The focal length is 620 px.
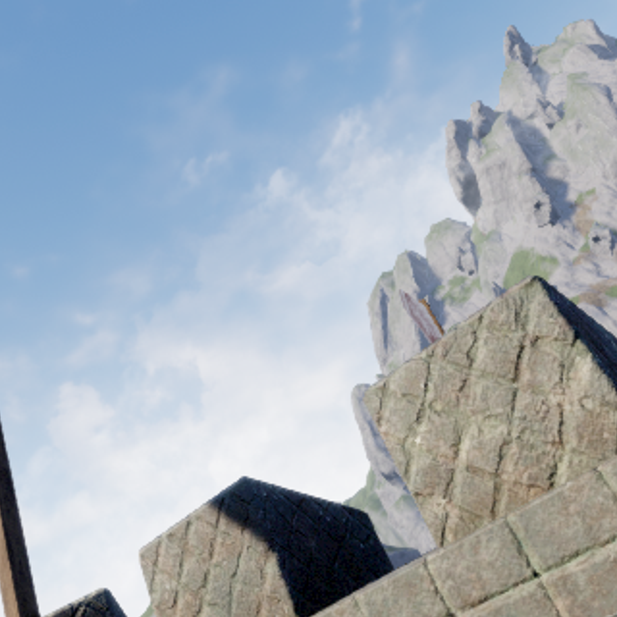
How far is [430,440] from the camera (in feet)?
12.2

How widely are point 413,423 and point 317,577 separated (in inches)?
59.0

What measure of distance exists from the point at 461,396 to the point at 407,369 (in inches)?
14.7

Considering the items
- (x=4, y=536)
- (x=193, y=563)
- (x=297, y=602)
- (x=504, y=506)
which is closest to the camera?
(x=504, y=506)

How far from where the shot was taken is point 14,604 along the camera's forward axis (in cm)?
519

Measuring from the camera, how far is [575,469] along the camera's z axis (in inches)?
127

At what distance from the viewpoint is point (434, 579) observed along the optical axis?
339 centimetres

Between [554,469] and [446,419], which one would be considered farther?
[446,419]

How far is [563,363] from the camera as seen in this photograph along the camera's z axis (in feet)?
10.8

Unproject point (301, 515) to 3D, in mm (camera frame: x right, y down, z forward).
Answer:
(-42, 1496, 4777)

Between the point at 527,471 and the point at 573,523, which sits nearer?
the point at 573,523

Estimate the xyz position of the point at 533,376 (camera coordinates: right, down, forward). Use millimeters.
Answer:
(1219, 353, 3374)

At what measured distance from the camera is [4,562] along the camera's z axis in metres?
5.32

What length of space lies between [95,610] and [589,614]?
457 cm

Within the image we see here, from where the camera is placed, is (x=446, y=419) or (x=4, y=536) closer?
(x=446, y=419)

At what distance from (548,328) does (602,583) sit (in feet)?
3.92

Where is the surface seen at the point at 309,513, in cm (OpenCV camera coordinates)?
(2, 150, 485)

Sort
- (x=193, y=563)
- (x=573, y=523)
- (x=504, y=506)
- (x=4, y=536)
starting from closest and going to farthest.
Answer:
(x=573, y=523), (x=504, y=506), (x=193, y=563), (x=4, y=536)

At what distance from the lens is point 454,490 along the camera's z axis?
363 centimetres

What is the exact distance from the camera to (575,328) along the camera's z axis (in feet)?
10.8

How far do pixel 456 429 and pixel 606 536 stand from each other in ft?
3.12

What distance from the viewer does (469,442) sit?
11.7 feet

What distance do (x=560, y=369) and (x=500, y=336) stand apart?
1.18ft
